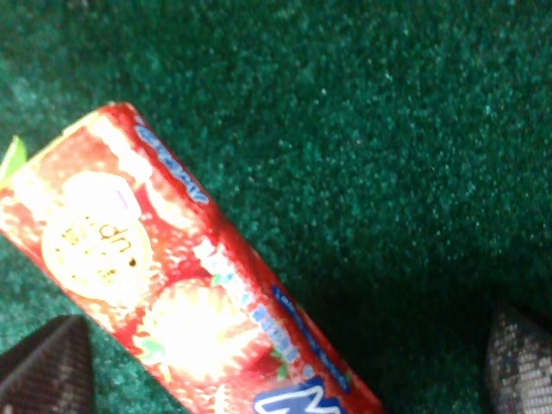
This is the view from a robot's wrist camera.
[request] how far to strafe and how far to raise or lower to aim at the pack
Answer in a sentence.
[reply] Move the gripper 0.9 in to the left and 1.0 in up.
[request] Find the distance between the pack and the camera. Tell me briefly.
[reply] About 3.7 in from the camera.
